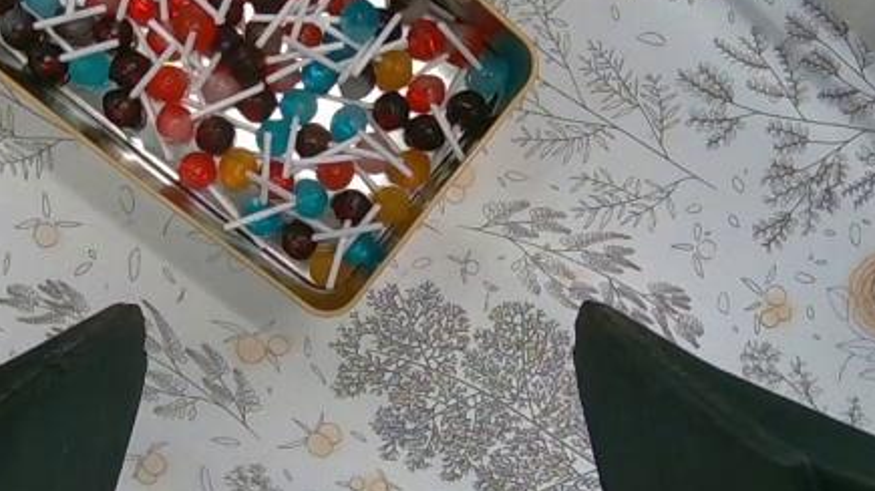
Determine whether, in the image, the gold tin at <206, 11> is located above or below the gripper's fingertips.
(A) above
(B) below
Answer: (A) above
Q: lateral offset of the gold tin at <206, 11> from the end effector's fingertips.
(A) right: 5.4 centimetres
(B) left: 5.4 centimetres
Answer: (B) left: 5.4 centimetres
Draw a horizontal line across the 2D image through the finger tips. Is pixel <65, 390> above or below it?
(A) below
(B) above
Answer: (A) below
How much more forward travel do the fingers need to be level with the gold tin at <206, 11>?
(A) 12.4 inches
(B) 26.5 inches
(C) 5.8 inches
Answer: (C) 5.8 inches
